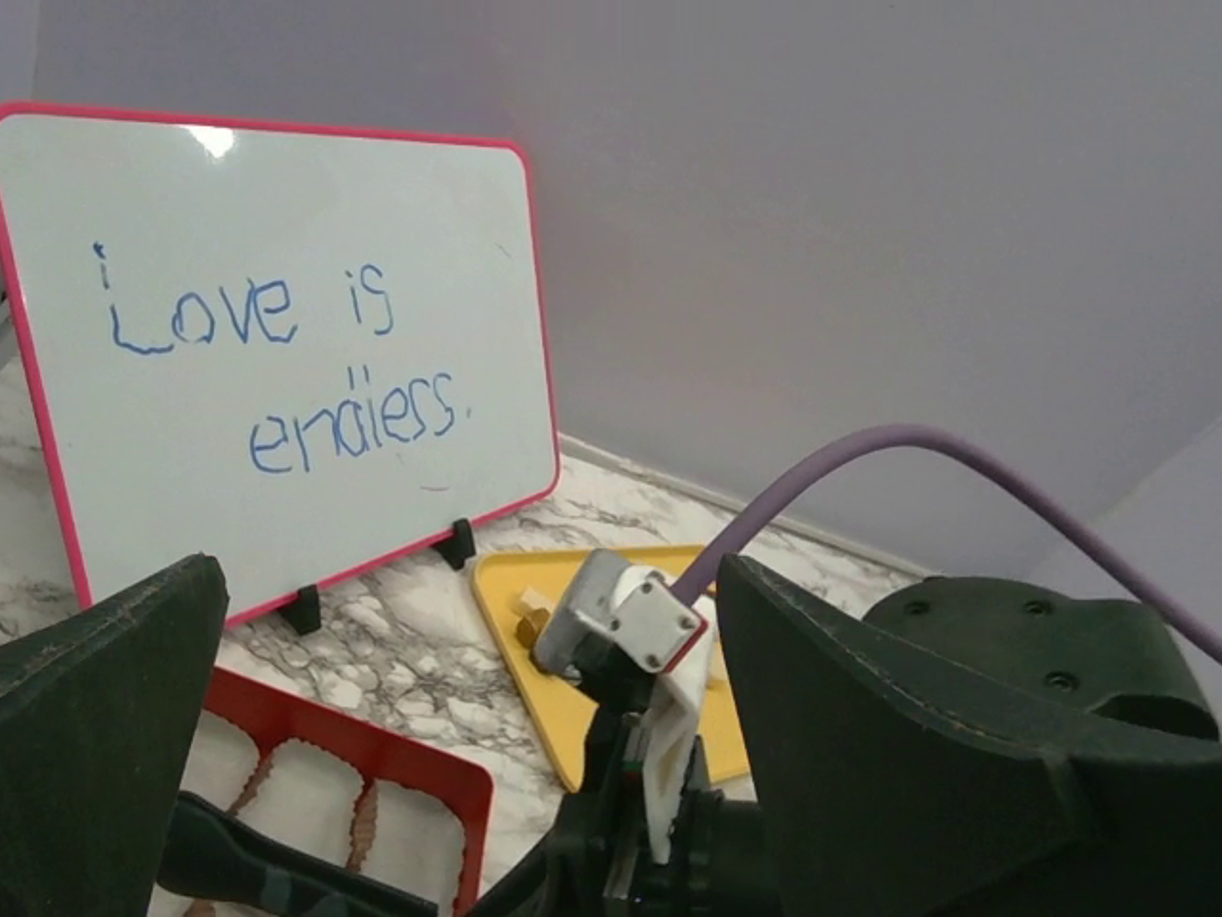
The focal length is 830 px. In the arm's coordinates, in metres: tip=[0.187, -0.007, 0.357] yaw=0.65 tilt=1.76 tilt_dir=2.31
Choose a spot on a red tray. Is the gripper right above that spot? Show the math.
Red tray: at (272, 715)
Going straight down, the gripper lands: below the image
Gap right in the image ≈ 0.006 m
Gap up in the image ≈ 0.174 m
Image right, in the arm's axes = (cos(yaw), sin(yaw)) = (cos(0.65), sin(0.65)) = (0.796, 0.605)
Image up, in the arm's axes = (-sin(yaw), cos(yaw)) = (-0.605, 0.796)
Move = gap right * image right + gap up * image up = 0.006 * (0.796, 0.605) + 0.174 * (-0.605, 0.796) = (-0.100, 0.142) m
New position = tip + move = (0.187, -0.007) + (-0.100, 0.142) = (0.087, 0.135) m
Distance to move = sqrt((-0.100)^2 + 0.142^2) = 0.174 m
Lined up (within 0.02 m)? 0.174 >= 0.02, so no
